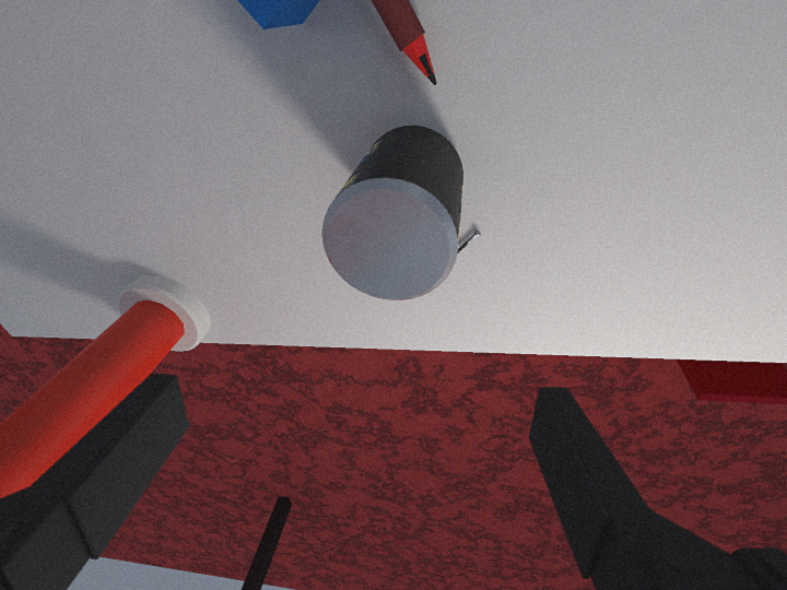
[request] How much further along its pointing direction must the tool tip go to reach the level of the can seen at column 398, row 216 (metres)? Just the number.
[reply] 0.113
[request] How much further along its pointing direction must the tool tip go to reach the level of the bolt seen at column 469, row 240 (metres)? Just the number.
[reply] 0.224
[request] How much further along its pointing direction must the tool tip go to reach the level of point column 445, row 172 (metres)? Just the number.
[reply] 0.154
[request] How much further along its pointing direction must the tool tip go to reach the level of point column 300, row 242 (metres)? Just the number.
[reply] 0.252
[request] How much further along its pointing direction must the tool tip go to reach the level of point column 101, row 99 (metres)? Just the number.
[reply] 0.248
